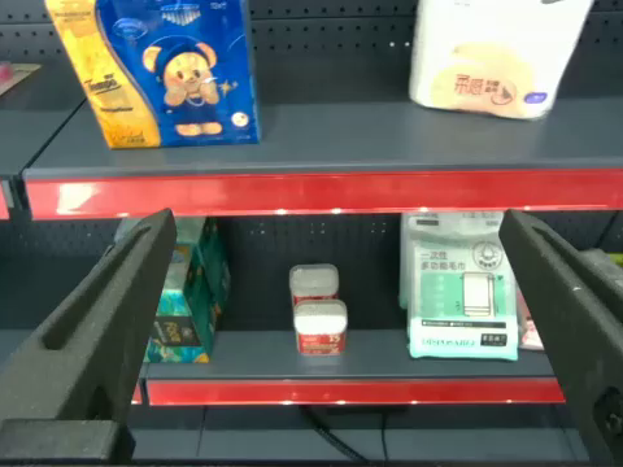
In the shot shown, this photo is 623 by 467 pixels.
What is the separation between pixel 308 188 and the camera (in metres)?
0.412

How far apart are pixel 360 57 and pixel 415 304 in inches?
15.60

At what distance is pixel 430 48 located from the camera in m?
0.467

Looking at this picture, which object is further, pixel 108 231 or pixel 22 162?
pixel 108 231

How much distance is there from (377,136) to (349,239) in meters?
0.448

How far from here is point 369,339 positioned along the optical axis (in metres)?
0.737

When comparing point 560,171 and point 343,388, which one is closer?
point 560,171

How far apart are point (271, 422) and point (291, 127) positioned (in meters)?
0.803

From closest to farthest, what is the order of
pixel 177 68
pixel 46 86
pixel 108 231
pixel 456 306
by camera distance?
1. pixel 177 68
2. pixel 46 86
3. pixel 456 306
4. pixel 108 231

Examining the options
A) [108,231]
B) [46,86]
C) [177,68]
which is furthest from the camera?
[108,231]

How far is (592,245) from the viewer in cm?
92.0

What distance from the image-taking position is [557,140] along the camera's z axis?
42.5 centimetres

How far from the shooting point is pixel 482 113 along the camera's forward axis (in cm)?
48.4

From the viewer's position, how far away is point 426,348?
27.58 inches

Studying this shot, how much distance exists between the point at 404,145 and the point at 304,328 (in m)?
0.364

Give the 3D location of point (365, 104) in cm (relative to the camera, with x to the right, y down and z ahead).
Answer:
(6.3, -15.2, 50.9)

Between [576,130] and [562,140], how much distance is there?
0.095ft

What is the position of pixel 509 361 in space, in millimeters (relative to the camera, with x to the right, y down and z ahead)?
(330, 214, 712)

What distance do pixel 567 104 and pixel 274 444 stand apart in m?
0.898

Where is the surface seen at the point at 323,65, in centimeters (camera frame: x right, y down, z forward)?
(1.7, -23.6, 60.6)

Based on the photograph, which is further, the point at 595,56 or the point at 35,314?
the point at 35,314

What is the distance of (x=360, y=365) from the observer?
0.704m

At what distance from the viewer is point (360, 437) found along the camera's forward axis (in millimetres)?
998
